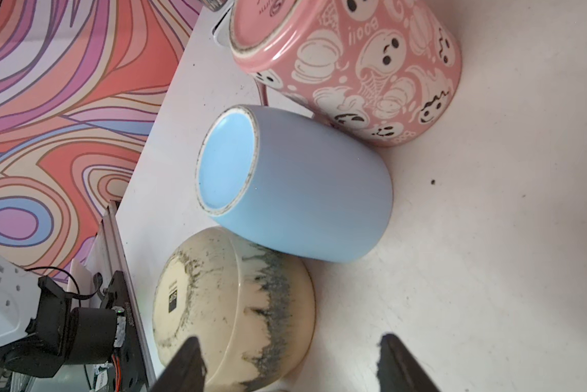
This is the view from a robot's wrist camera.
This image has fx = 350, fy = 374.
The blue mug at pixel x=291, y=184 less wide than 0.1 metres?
Yes

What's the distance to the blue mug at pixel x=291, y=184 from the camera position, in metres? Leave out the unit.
0.174

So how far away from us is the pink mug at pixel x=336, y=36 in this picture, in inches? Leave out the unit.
6.1

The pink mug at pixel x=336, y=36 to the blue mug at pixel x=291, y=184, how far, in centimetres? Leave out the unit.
6.9

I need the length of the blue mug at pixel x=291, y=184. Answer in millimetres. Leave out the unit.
121

